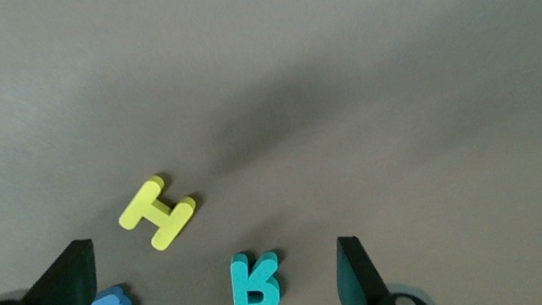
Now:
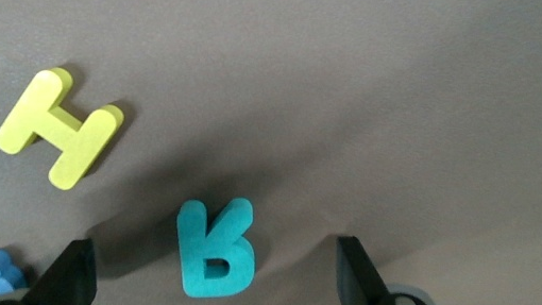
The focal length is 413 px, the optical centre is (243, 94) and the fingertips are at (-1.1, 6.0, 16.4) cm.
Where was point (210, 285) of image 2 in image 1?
out of view
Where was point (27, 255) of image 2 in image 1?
[132, 289]
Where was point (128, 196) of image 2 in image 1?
[199, 252]
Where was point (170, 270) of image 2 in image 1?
[226, 299]
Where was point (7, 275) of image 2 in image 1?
[123, 302]
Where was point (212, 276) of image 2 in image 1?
[252, 302]
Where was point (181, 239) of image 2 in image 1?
[232, 280]
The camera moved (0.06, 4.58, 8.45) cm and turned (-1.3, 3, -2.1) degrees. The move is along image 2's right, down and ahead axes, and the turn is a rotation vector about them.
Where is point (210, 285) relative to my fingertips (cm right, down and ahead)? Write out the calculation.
Match in image 1: out of view, so can't triangulate
Depth by eye ≈ 14.4 cm
Right of the camera = (x - centre x) × depth / focal length = (210 - 243) × 14.4 / 413 = -1.2 cm
Down from the camera = (y - centre y) × depth / focal length = (285 - 94) × 14.4 / 413 = 6.7 cm
Offset = (right, down, depth) - fingertips = (-1.2, 6.7, 14.4) - (-1.1, 6.0, 16.4) = (-0.1, 0.7, -2.0) cm
If I closed now, would that point be between the fingertips? yes
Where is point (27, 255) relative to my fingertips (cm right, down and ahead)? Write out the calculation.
Match in image 1: (132, 289)
Lens distortion: small
Corrected for the turn = (132, 289) rotated by (1.3, -3, 2.1) degrees = (103, 276)
Shift in x = 103 - 27 = 76 px
Pixels from centre = 103 - 243 = -140 px
Depth = (focal length × move right - pixels from centre × move ahead) / shift = (413 × 0.06 - (-140) × 8.45) / 76 = (24.78 - (-1183)) / 76 = 1207.78 / 76 = 15.9 cm
Right of the camera ≈ -8.5 cm
Down from the camera ≈ 6.3 cm
Offset = (right, down, depth) - fingertips = (-8.5, 6.3, 15.9) - (-1.1, 6.0, 16.4) = (-7.4, 0.3, -0.5) cm
If I closed now, would that point be between the fingertips? no
